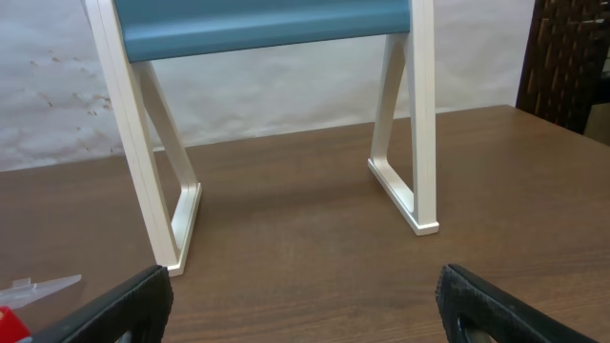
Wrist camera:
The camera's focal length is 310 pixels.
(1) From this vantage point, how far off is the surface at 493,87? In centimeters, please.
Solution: Somewhere near 67.2 cm.
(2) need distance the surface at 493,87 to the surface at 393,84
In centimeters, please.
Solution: Close to 41.3 cm.
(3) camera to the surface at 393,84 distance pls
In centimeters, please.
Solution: Close to 39.6 cm.
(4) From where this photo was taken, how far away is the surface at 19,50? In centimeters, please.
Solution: It's 51.2 cm away.
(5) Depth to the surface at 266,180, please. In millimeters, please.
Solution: I'd say 487 mm.
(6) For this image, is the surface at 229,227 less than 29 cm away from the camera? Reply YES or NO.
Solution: NO
